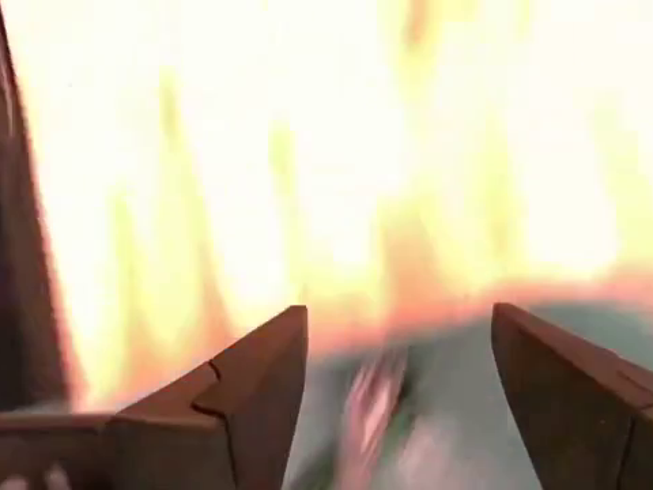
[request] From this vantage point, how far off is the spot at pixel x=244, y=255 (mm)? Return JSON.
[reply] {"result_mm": 263}
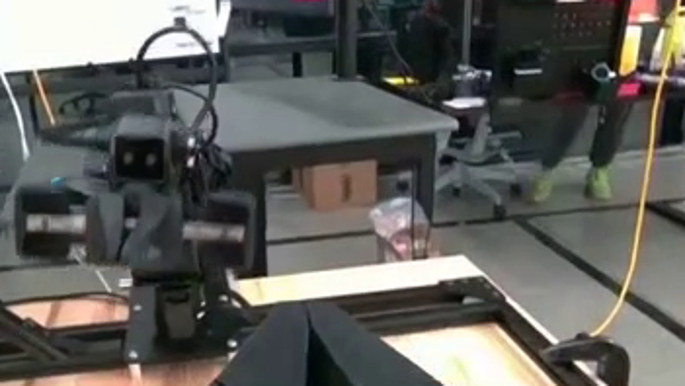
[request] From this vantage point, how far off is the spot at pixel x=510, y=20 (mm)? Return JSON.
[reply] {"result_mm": 2208}
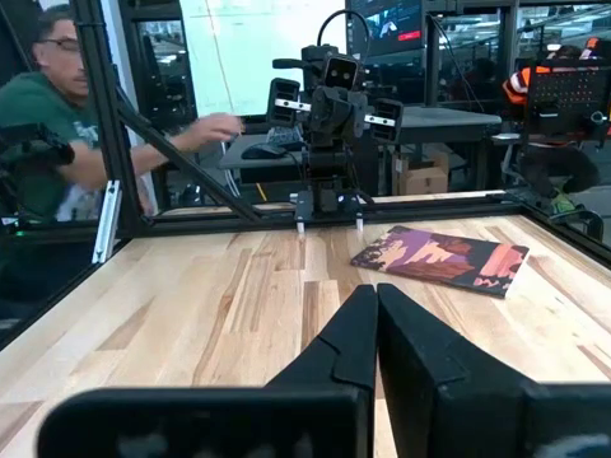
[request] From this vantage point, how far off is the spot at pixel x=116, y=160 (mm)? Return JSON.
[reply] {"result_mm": 731}
